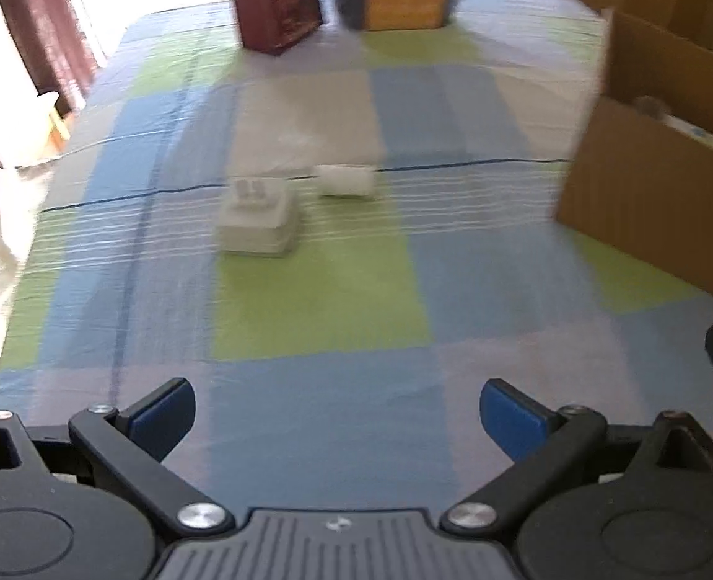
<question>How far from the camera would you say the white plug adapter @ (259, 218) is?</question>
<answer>0.330 m.</answer>
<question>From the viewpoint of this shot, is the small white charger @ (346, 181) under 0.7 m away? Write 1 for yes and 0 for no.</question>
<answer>1</answer>
